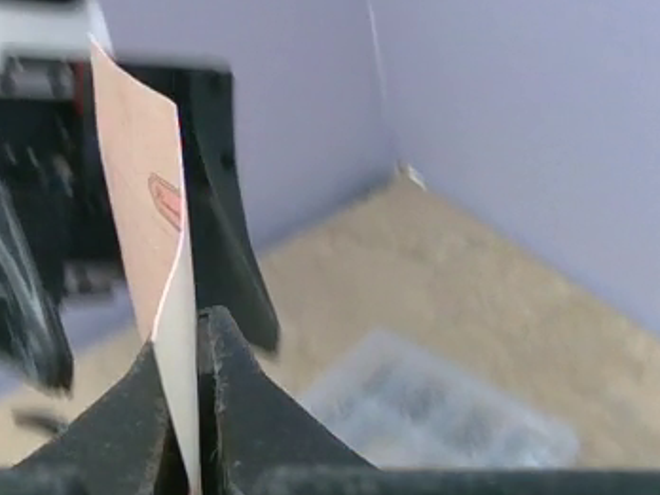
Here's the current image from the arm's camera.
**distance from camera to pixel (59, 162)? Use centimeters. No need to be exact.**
30 centimeters

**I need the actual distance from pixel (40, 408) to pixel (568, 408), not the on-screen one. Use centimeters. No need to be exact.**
50 centimeters

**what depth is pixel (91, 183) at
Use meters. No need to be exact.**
0.32 meters

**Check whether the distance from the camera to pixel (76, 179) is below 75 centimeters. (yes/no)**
yes

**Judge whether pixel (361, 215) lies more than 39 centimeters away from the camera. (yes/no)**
yes

